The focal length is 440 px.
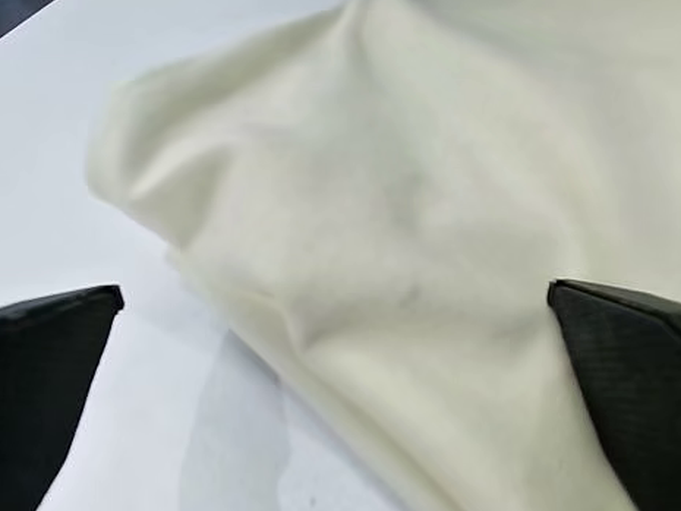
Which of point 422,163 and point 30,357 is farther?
point 422,163

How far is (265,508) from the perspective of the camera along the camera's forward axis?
0.343ft

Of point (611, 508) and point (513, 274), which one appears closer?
point (611, 508)

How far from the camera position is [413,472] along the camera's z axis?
92 millimetres

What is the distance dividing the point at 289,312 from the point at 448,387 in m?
0.044

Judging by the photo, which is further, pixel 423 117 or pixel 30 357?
pixel 423 117

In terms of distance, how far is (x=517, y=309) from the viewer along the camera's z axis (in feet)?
0.314

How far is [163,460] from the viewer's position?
11.7 cm

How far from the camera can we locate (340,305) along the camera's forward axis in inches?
4.12

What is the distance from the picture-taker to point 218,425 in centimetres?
11.7

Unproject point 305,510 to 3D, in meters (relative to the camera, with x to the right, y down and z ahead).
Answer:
(-0.008, 0.060, 0.101)

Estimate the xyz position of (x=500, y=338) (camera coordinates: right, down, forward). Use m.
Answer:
(0.034, 0.018, 0.091)

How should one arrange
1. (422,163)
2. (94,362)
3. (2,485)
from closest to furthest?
(2,485)
(94,362)
(422,163)

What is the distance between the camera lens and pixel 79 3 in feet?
1.341

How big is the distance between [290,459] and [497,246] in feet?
0.239

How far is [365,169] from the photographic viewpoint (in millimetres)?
122

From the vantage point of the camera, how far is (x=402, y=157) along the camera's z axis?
0.410 feet

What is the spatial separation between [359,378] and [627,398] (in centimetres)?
5.3

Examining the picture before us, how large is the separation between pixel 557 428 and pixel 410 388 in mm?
28

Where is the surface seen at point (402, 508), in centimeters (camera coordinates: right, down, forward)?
(1.4, 5.6, 9.4)

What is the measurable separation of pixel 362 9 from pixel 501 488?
17.2 cm

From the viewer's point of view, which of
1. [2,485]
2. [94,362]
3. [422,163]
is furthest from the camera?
[422,163]

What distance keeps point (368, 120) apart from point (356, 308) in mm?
57
